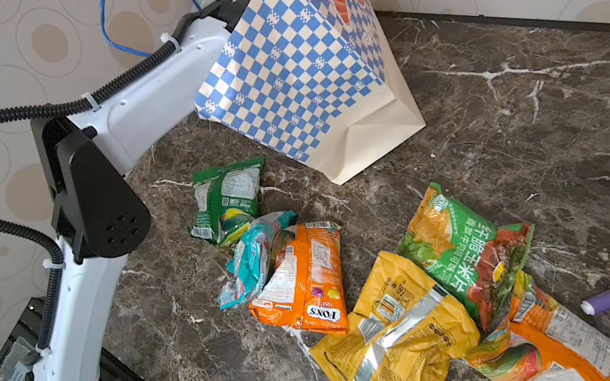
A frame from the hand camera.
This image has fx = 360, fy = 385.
Kindly provide the distance between point [305, 43] and point [111, 123]. (in millimeters) No need to be exact.
190 millimetres
Looking at this photo, what's the depth of point [305, 43] in millimeters? No need to be exact.
337 millimetres
Depth to point [370, 141], please. (in millimeters) No need to be exact.
479 millimetres
Give the depth of point [111, 123] relative to the camera. (in millimeters) No need to be exact.
318 millimetres
What depth does the camera see point [354, 199] at in millimeters? No need to be exact.
546 millimetres
Point [229, 159] or point [182, 91]: which one is nearer the camera?
point [182, 91]
Measure how far point [265, 97] and point [182, 91] are from each other. (in millimeters) No need to be exact.
81 millimetres
